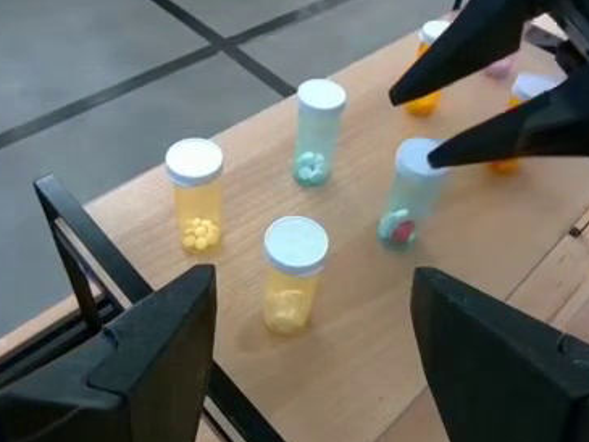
At what distance from the camera does the surface at x=142, y=287 appear in m? Digits only.
=> 0.227
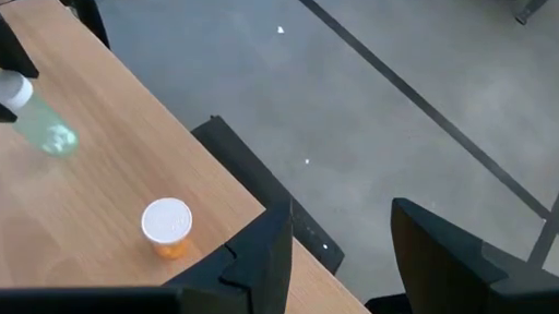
At what distance from the camera does the surface at x=455, y=172 appear in m? Digits only.
=> 1.591
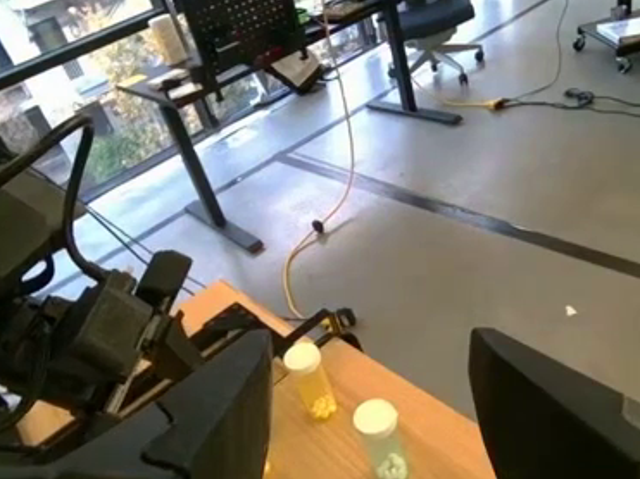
At what distance from the camera does the surface at x=356, y=295 appear in m? Digits only.
=> 2.149
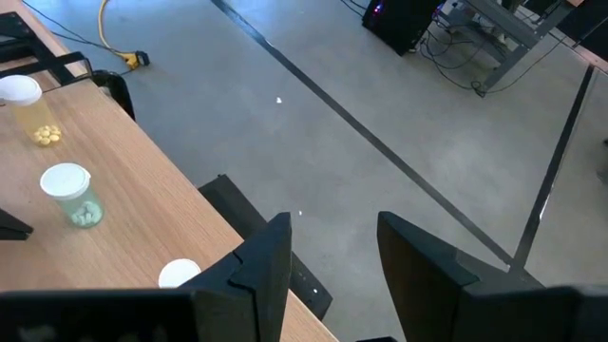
At what distance from the camera does the surface at x=389, y=245 appear in m? Digits only.
=> 0.093
